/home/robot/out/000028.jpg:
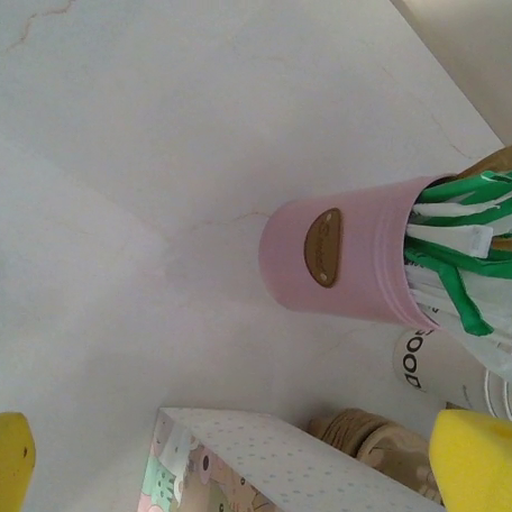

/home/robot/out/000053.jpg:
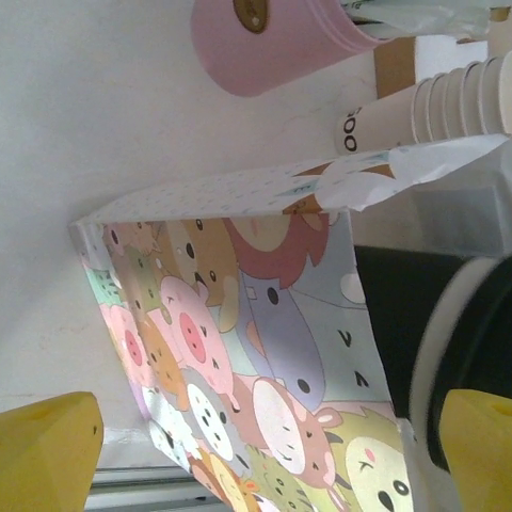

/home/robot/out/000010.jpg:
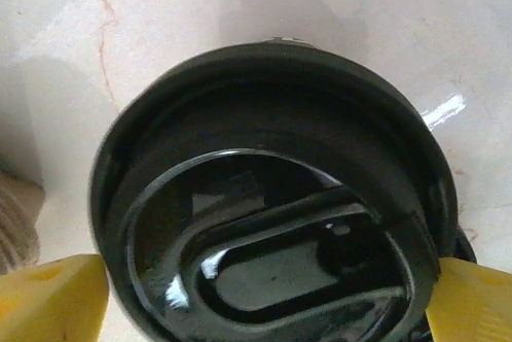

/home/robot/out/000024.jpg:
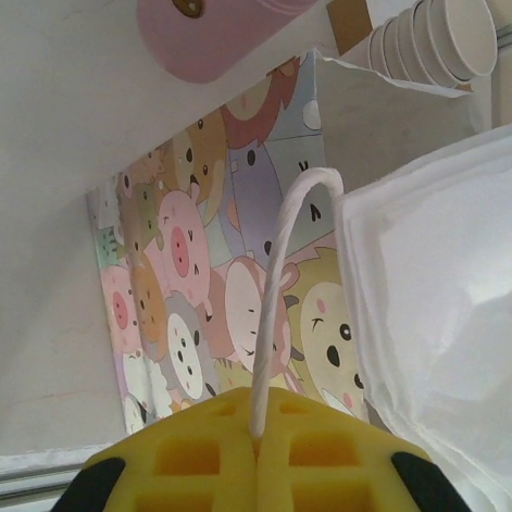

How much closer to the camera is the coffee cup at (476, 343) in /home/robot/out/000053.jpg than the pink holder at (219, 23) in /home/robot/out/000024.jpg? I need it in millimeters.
200 millimeters.
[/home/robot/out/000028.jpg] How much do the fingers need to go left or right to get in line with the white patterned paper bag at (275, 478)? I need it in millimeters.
Right 25 millimeters.
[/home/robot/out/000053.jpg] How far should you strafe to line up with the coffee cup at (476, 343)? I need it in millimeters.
Right 68 millimeters.
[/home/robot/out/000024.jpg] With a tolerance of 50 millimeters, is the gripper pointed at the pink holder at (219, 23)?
No.
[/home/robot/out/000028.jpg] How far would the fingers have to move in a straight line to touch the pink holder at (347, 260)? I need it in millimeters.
226 millimeters.
